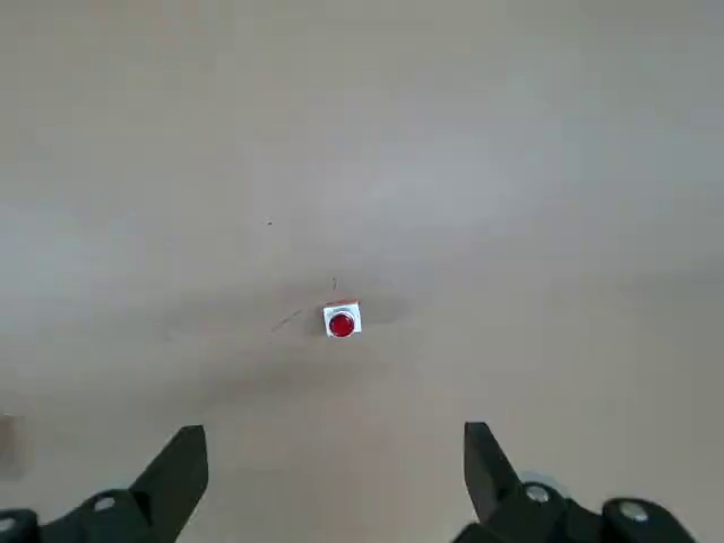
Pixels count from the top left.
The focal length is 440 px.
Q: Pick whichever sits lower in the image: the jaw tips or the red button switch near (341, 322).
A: The jaw tips
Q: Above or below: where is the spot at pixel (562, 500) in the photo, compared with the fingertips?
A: Below
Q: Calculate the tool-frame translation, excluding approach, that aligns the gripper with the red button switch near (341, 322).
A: Left: 0.015 m; down: 0.026 m
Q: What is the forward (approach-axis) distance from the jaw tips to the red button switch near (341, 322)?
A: 0.274 m
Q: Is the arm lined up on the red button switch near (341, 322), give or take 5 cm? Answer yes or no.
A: Yes
